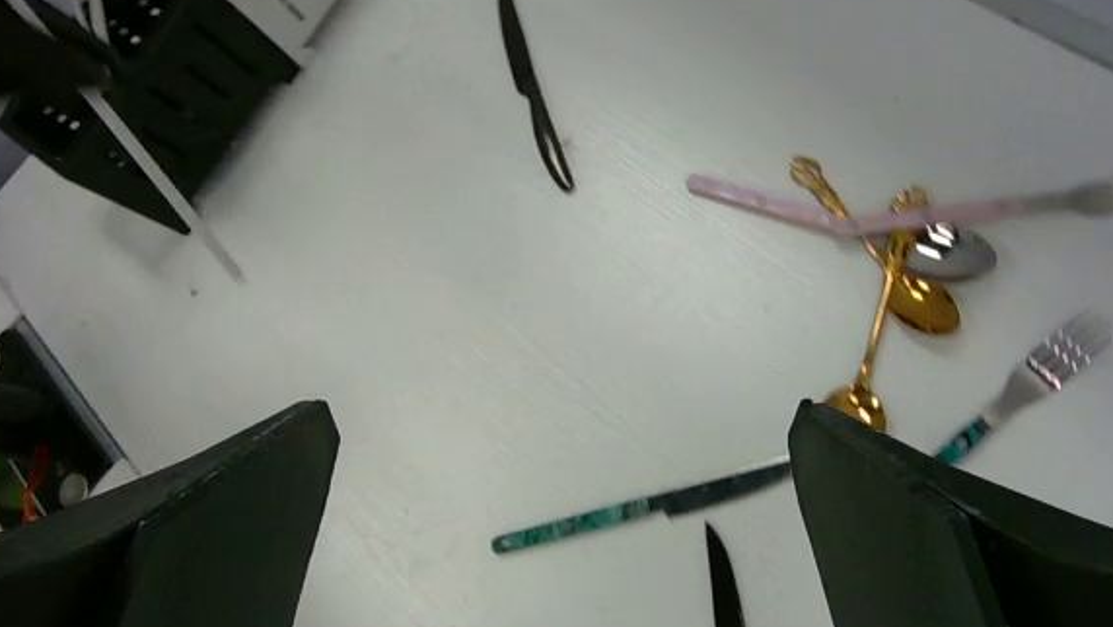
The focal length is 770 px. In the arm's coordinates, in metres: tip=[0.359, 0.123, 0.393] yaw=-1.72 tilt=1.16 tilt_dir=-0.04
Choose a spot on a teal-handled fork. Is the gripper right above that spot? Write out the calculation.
Teal-handled fork: at (1067, 351)
Where the gripper would land: (717, 503)
Error right in the picture ~ 0.220 m
Error up in the picture ~ 0.087 m
Picture right, in the arm's axes = (cos(yaw), sin(yaw)) = (cos(-1.72), sin(-1.72)) = (-0.149, -0.989)
Picture up, in the arm's axes = (-sin(yaw), cos(yaw)) = (0.989, -0.149)
Move = error right * picture right + error up * picture up = 0.220 * (-0.149, -0.989) + 0.087 * (0.989, -0.149) = (0.053, -0.231) m
New position = tip + move = (0.359, 0.123) + (0.053, -0.231) = (0.412, -0.108) m
Distance to move = sqrt(0.053**2 + (-0.231)**2) = 0.237 m
Lined up (within 0.02 m)? 0.237 >= 0.02, so no
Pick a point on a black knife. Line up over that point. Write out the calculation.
Black knife: at (726, 604)
Where the gripper would land: (717, 503)
Error right in the picture ~ 0.002 m
Error up in the picture ~ -0.062 m
Picture right, in the arm's axes = (cos(yaw), sin(yaw)) = (cos(-1.72), sin(-1.72)) = (-0.149, -0.989)
Picture up, in the arm's axes = (-sin(yaw), cos(yaw)) = (0.989, -0.149)
Move = error right * picture right + error up * picture up = 0.002 * (-0.149, -0.989) + (-0.062) * (0.989, -0.149) = (-0.062, 0.007) m
New position = tip + move = (0.359, 0.123) + (-0.062, 0.007) = (0.297, 0.130) m
Distance to move = sqrt((-0.062)**2 + 0.007**2) = 0.062 m
Already lined up (within 0.02 m)? 0.062 >= 0.02, so no
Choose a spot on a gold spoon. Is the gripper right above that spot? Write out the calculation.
Gold spoon: at (921, 302)
Where the gripper would land: (717, 503)
Error right in the picture ~ 0.138 m
Error up in the picture ~ 0.121 m
Picture right, in the arm's axes = (cos(yaw), sin(yaw)) = (cos(-1.72), sin(-1.72)) = (-0.149, -0.989)
Picture up, in the arm's axes = (-sin(yaw), cos(yaw)) = (0.989, -0.149)
Move = error right * picture right + error up * picture up = 0.138 * (-0.149, -0.989) + 0.121 * (0.989, -0.149) = (0.099, -0.155) m
New position = tip + move = (0.359, 0.123) + (0.099, -0.155) = (0.458, -0.032) m
Distance to move = sqrt(0.099**2 + (-0.155)**2) = 0.184 m
Lined up (within 0.02 m)? 0.184 >= 0.02, so no
